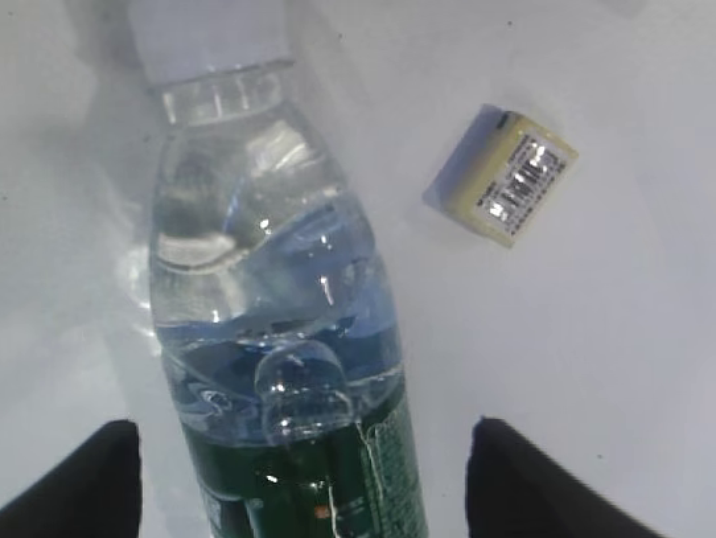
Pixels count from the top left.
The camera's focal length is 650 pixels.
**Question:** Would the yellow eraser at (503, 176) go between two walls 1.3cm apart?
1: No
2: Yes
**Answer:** 1

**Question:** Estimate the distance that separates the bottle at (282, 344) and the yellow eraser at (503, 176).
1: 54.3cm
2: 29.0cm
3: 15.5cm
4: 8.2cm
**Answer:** 4

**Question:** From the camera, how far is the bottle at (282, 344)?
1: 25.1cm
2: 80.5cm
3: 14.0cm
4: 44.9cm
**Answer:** 3

